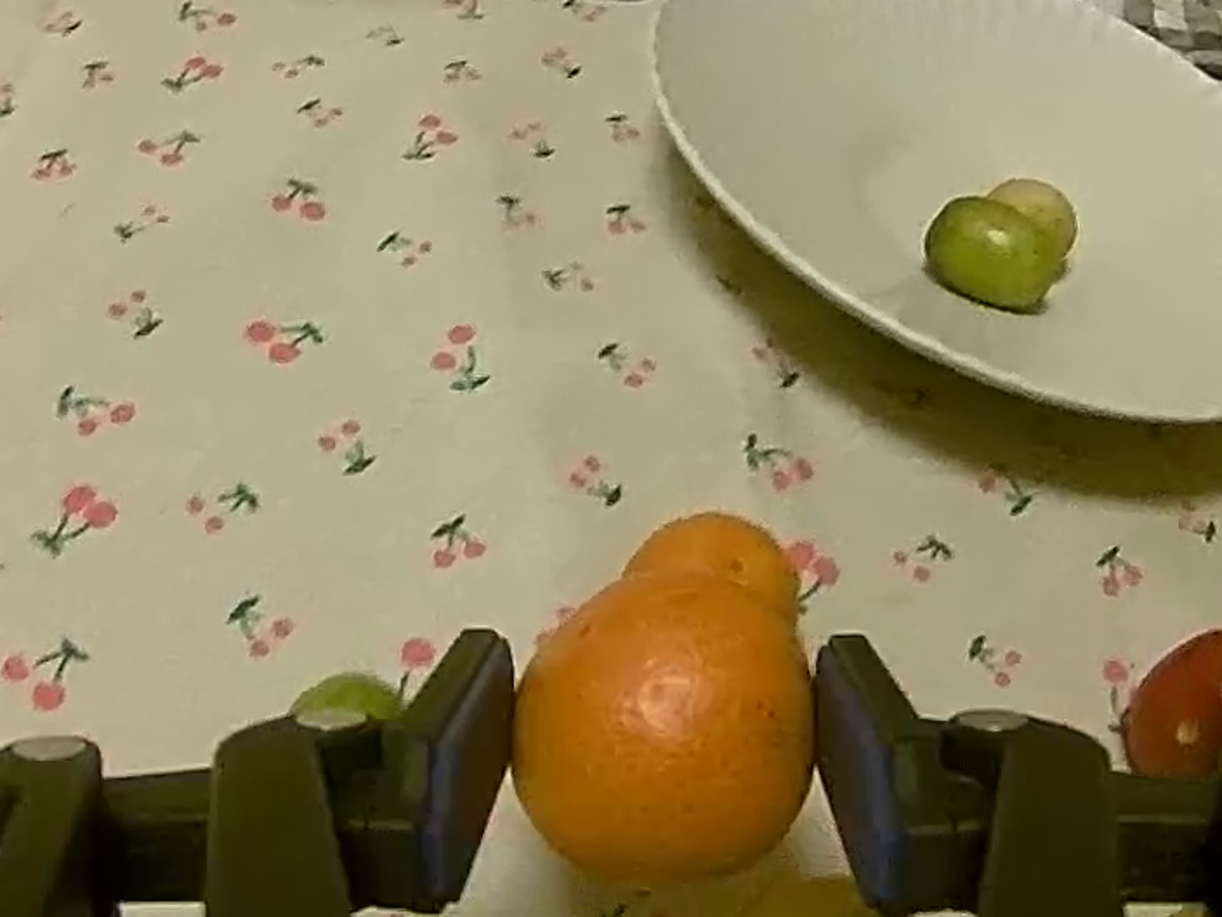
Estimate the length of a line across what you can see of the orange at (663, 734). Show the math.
Physical span ≈ 3.6 cm
Edges: (663, 579), (663, 883)
Span in the image = 883 − 579 = 304 px
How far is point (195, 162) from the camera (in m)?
0.322
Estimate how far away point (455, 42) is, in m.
0.376
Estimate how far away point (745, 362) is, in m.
0.308
